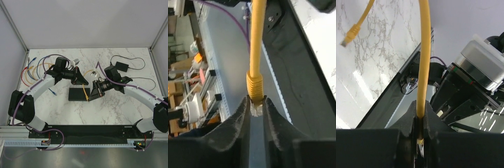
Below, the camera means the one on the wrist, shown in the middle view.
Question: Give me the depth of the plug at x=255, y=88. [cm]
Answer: 13.3 centimeters.

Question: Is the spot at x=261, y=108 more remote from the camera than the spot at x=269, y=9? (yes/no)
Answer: no

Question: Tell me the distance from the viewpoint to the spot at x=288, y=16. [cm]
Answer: 38.6 centimeters, roughly.

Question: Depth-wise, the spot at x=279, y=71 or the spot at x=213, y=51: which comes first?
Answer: The spot at x=279, y=71, it seems.

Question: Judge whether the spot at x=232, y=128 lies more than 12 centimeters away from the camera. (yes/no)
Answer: no

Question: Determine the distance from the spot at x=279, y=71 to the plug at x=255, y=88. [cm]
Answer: Just about 31.0 centimeters.

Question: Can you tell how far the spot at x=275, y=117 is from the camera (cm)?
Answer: Approximately 10.3 centimeters.

